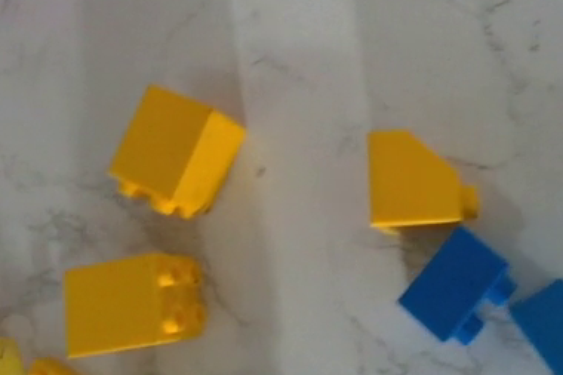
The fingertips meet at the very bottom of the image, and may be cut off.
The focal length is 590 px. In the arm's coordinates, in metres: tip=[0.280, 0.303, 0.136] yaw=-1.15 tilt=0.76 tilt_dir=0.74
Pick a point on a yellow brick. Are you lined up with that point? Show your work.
Yellow brick: at (418, 180)
Going straight down, the gripper lands at: (412, 343)
Gap right in the image ≈ 0.009 m
Gap up in the image ≈ 0.052 m
Image right, in the arm's axes = (cos(yaw), sin(yaw)) = (cos(-1.15), sin(-1.15)) = (0.408, -0.913)
Image up, in the arm's axes = (-sin(yaw), cos(yaw)) = (0.913, 0.408)
Move = gap right × image right + gap up × image up = 0.009 × (0.408, -0.913) + 0.052 × (0.913, 0.408) = (0.051, 0.013) m
New position = tip + move = (0.280, 0.303) + (0.051, 0.013) = (0.331, 0.316) m
Distance to move = √(0.051² + 0.013²) = 0.053 m
Lined up (within 0.02 m)? 0.053 ≥ 0.02, so no
